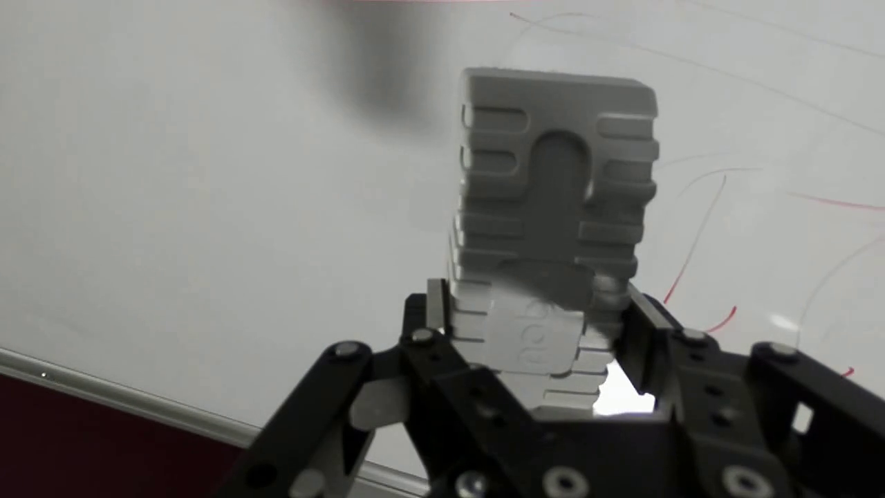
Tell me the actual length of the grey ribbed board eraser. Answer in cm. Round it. 10 cm.
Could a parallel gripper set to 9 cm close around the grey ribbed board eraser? Yes.
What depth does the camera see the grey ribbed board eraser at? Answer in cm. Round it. 14 cm.
